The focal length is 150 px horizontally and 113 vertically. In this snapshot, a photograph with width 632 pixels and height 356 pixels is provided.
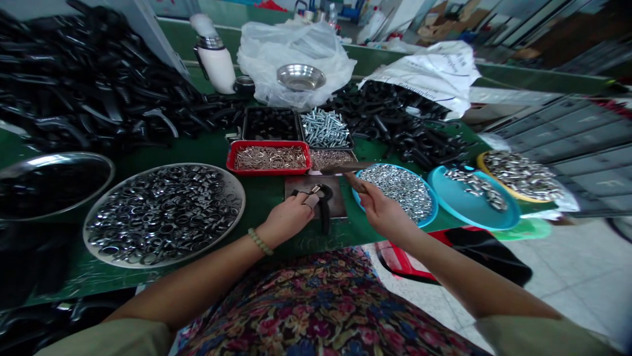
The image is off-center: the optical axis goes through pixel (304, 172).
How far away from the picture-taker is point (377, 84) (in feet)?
2.300

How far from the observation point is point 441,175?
1.706 feet

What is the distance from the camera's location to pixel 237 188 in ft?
1.222

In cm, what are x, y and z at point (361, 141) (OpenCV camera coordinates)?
(21.0, -15.5, 56.2)

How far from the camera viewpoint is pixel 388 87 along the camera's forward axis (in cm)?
72.3

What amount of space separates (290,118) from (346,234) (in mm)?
487

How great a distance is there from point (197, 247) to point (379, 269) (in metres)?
1.250

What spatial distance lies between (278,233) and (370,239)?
0.760 feet

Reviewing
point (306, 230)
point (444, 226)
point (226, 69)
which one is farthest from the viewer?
point (226, 69)

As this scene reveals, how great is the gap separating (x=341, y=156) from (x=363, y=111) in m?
0.314

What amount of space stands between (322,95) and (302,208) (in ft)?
1.841

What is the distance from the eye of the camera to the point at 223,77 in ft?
1.759

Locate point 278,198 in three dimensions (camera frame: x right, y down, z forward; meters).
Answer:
(-0.069, 0.086, 0.383)

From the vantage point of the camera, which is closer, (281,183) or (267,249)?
(267,249)

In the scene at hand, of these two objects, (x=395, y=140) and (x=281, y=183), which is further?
(x=395, y=140)

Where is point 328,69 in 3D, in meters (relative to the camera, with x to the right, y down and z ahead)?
(0.089, -0.529, 0.584)

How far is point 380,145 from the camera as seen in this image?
571 mm

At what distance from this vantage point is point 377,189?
25.0cm

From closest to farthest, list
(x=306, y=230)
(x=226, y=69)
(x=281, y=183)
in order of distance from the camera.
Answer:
(x=306, y=230) → (x=281, y=183) → (x=226, y=69)

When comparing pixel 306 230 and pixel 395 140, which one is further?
pixel 395 140

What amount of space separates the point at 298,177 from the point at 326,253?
0.261 meters

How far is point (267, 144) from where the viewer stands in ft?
1.373

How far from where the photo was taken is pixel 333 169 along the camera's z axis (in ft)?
0.843
